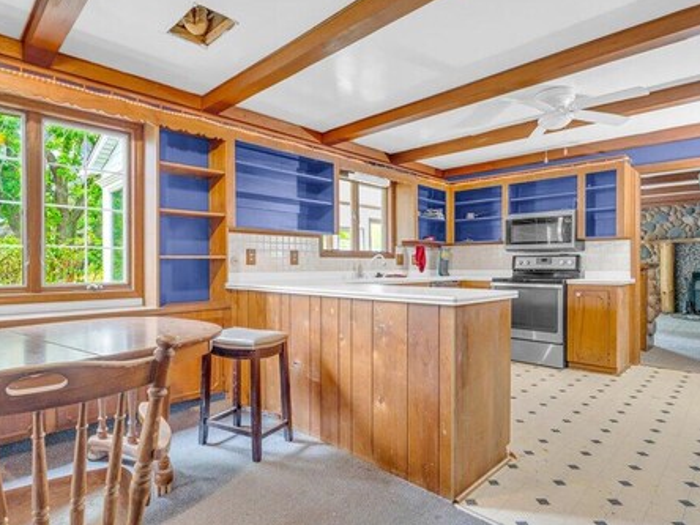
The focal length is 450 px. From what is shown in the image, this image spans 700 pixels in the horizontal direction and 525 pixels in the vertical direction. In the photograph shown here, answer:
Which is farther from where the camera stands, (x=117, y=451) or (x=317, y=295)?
(x=317, y=295)

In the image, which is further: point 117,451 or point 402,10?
point 402,10

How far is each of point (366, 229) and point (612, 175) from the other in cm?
273

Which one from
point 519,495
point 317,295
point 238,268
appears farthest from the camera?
point 238,268

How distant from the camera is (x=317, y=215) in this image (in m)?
4.62

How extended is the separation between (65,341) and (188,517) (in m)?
0.91

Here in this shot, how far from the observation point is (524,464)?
7.85ft

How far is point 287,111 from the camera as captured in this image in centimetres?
393

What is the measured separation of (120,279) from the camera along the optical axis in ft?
11.0

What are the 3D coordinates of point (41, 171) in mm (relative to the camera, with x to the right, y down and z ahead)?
(-2029, -599, 2929)

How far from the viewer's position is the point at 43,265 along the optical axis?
2.93 m

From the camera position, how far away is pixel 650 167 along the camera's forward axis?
4.62 m

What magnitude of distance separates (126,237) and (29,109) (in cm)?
101

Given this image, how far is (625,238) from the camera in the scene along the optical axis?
4645mm

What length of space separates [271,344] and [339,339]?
1.26 ft

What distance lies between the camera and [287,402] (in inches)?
104

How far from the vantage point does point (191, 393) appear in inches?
131

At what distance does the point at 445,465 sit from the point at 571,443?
1086 millimetres

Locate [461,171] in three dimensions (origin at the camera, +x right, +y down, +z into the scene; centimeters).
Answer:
(151, -124, 609)

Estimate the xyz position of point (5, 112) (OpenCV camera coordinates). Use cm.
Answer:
(-218, -95, 282)

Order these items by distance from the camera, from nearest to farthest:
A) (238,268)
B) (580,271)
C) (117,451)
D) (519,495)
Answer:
1. (117,451)
2. (519,495)
3. (238,268)
4. (580,271)

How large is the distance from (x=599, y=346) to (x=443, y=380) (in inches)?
118
